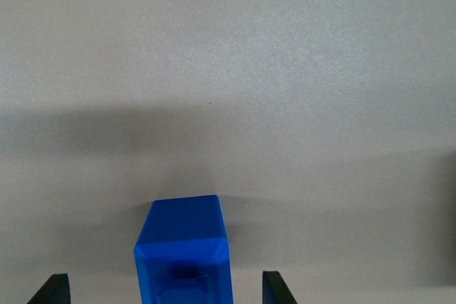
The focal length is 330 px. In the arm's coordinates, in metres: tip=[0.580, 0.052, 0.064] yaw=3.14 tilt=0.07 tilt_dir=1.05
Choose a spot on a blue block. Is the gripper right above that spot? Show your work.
Blue block: at (183, 259)
Going straight down, the gripper lands at: (169, 265)
Error right in the image ≈ 0.007 m
Error up in the image ≈ 0.002 m
Image right, in the arm's axes = (cos(yaw), sin(yaw)) = (cos(3.14), sin(3.14)) = (-1.000, 0.002)
Image up, in the arm's axes = (-sin(yaw), cos(yaw)) = (-0.002, -1.000)
Move = error right · image right + error up · image up = 0.007 · (-1.000, 0.002) + 0.002 · (-0.002, -1.000) = (-0.007, -0.002) m
New position = tip + move = (0.580, 0.052) + (-0.007, -0.002) = (0.573, 0.050) m
Distance to move = √((-0.007)² + (-0.002)²) = 0.007 m
Lined up (within 0.02 m)? 0.007 < 0.02, so yes
